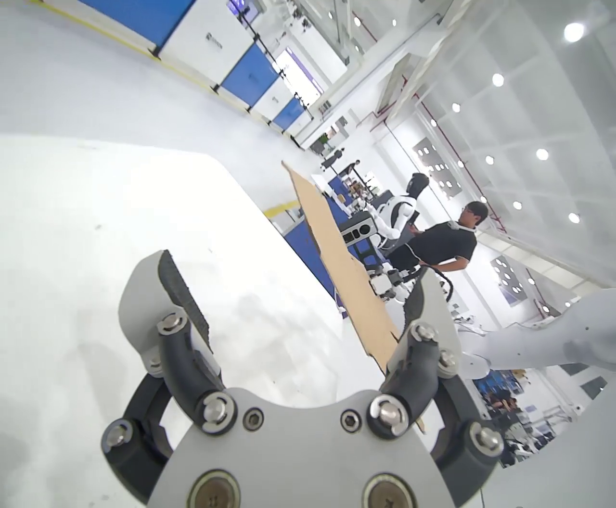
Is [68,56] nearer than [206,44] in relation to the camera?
Yes

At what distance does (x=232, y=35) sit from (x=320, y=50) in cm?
356.7

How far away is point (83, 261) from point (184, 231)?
0.157 metres

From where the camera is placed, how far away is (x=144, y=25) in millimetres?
2339

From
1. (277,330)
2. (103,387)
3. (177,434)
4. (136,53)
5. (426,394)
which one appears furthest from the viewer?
(136,53)

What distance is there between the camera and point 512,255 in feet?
19.263

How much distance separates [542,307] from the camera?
552.5 centimetres

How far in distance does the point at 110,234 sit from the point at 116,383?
0.173m

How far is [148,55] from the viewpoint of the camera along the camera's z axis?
2.574m

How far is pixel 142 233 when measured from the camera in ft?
1.008

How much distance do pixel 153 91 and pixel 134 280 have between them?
2.999 m

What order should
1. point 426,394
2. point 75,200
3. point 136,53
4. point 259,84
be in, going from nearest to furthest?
point 426,394, point 75,200, point 136,53, point 259,84

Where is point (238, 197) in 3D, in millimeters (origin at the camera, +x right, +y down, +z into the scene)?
(-161, -164, 601)

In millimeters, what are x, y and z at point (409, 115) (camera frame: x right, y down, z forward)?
(3022, -4001, 6160)

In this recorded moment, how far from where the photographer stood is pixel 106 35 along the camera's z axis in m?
2.021

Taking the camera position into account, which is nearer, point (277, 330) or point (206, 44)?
point (277, 330)

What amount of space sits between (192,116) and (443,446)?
324.6 centimetres

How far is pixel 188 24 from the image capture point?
259.6 cm

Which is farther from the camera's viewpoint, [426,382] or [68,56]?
[68,56]

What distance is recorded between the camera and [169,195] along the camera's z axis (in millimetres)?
396

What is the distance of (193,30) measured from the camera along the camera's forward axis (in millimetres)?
2692

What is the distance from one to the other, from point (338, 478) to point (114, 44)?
3.514m

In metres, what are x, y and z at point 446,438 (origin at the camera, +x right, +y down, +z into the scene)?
(0.045, 0.055, 0.066)
